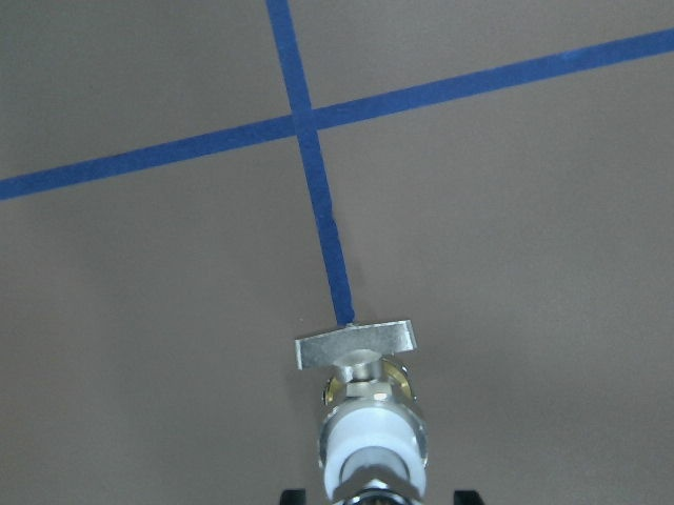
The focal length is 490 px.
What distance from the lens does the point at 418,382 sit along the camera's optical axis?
25.2cm

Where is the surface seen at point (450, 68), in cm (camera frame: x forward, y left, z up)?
(22.7, -5.3, 8.5)

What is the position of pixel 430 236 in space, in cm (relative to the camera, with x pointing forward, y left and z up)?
(24.0, -4.6, 0.7)

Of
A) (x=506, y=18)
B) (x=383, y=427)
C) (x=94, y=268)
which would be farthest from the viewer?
(x=94, y=268)

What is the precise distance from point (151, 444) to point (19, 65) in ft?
0.680

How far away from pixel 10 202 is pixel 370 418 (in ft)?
0.699

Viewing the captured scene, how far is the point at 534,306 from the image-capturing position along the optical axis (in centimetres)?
24.2

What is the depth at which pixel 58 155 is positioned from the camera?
0.801 feet

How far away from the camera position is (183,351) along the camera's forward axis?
0.842 ft

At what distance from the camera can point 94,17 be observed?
0.233 meters

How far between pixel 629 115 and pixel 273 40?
0.170m

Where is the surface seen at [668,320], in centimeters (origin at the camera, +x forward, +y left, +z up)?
(23.9, -16.4, -3.4)

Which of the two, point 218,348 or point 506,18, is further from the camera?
point 218,348

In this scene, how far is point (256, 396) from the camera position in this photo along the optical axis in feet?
0.847

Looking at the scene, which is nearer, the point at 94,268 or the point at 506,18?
the point at 506,18

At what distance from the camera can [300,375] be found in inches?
10.03

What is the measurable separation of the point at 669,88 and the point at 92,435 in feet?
1.119

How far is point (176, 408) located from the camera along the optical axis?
26.2cm

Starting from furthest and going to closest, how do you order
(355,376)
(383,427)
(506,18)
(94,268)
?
(94,268), (506,18), (355,376), (383,427)

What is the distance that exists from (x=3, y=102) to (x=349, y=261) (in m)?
0.190

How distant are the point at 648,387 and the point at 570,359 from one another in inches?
1.67

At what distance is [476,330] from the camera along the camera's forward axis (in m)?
0.246

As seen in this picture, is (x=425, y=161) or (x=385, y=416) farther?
(x=425, y=161)
